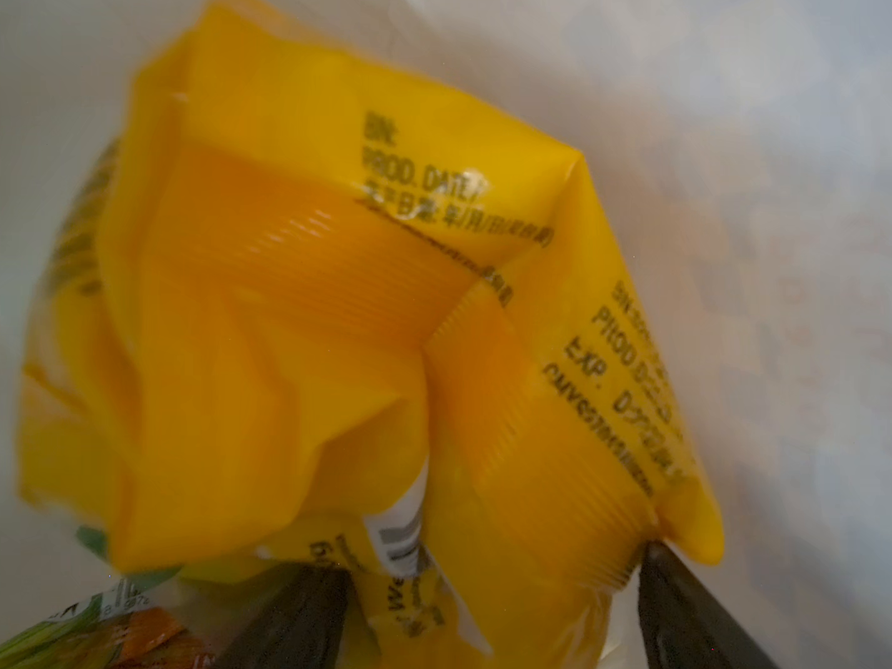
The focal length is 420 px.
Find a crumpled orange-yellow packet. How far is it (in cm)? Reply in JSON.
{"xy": [297, 339], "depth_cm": 5.9}
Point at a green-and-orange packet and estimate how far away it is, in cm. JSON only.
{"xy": [75, 658], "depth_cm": 12.0}
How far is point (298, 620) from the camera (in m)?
0.073
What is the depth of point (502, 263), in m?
0.072
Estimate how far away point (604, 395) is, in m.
0.074
